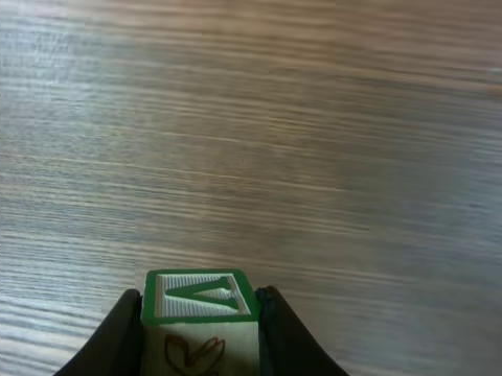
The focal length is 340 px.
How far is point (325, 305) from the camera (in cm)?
14.8
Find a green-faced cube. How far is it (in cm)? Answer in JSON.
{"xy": [200, 311], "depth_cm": 8.1}
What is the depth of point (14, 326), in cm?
15.8
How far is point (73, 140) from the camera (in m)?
0.141
